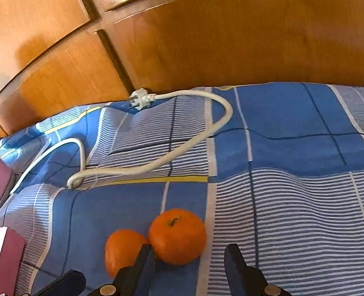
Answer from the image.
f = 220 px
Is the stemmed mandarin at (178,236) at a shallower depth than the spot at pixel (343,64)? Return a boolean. True
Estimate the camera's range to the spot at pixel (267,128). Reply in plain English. Seen from the camera, the spot at pixel (267,128) lies at a depth of 20.4 cm.
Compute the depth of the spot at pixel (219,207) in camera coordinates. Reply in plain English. Looking through the camera, the spot at pixel (219,207) is about 15.9 cm away.
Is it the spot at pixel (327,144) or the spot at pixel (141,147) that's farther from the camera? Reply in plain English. From the camera's viewpoint, the farther of the spot at pixel (327,144) and the spot at pixel (141,147) is the spot at pixel (141,147).
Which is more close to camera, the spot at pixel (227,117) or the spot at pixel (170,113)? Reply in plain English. Of the spot at pixel (227,117) and the spot at pixel (170,113), the shallower in depth is the spot at pixel (227,117).
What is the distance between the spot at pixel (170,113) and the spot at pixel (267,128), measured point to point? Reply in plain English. Measured in 3D, the distance from the spot at pixel (170,113) to the spot at pixel (267,128) is 11.2 cm.
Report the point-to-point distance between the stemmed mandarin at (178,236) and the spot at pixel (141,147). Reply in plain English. The actual distance between the stemmed mandarin at (178,236) and the spot at pixel (141,147) is close to 12.7 cm.
